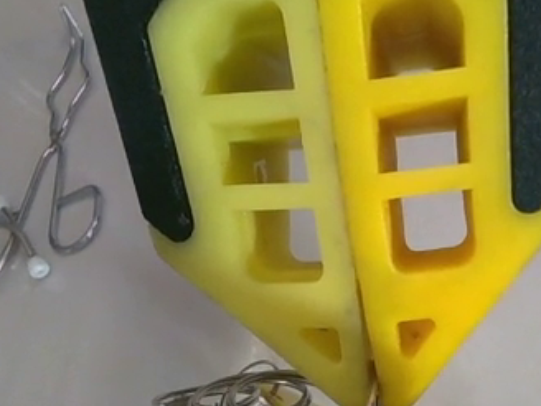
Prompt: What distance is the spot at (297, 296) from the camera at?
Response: 82 mm

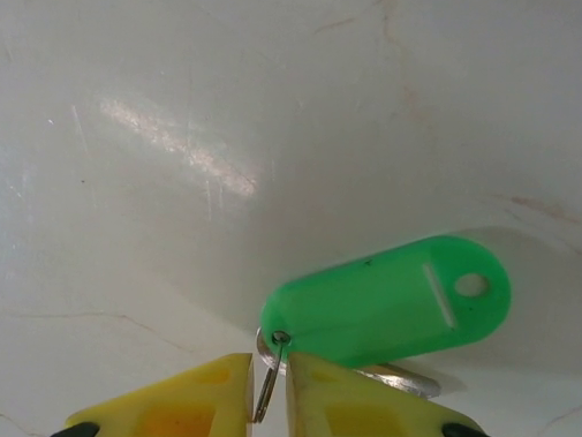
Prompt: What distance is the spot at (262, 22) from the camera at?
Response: 72 mm

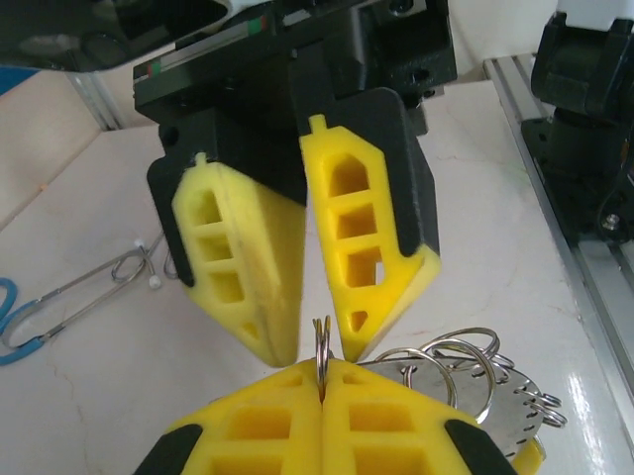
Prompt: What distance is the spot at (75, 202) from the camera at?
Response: 574 mm

